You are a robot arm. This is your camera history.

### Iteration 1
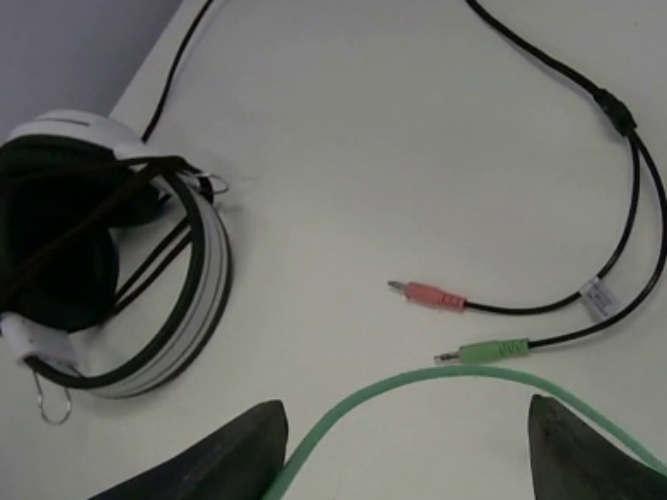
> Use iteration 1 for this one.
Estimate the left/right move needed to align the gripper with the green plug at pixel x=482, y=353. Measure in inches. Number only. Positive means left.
-1.2

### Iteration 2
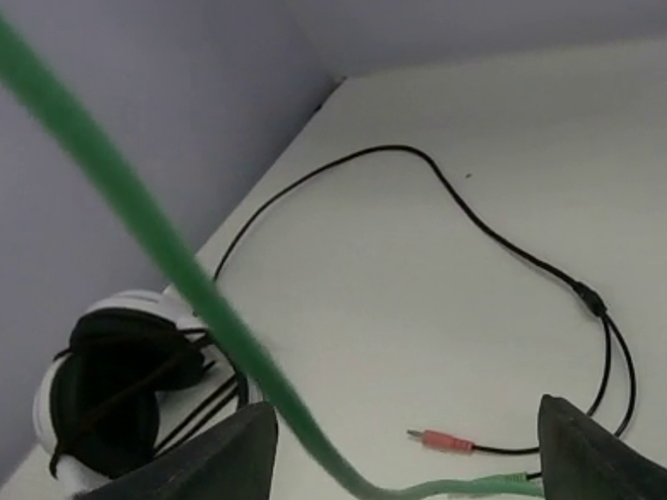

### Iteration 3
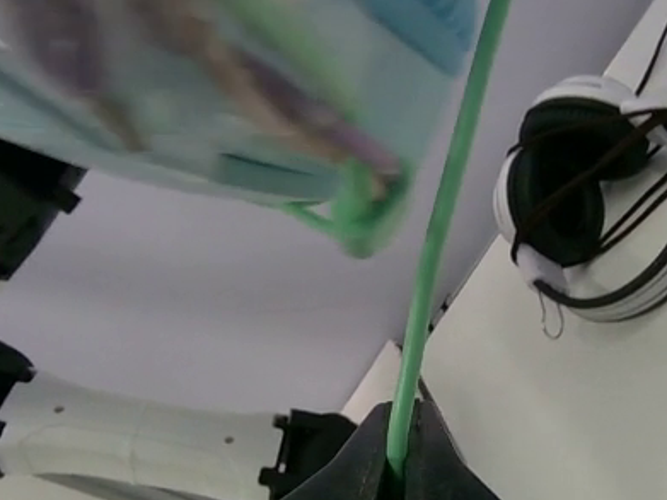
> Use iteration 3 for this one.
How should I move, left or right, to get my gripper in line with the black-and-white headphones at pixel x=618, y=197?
right
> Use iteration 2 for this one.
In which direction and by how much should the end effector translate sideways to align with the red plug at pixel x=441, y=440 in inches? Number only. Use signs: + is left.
-0.5
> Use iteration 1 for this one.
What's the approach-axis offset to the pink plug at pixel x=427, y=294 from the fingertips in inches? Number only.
5.8
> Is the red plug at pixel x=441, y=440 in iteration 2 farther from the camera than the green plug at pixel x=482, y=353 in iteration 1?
yes
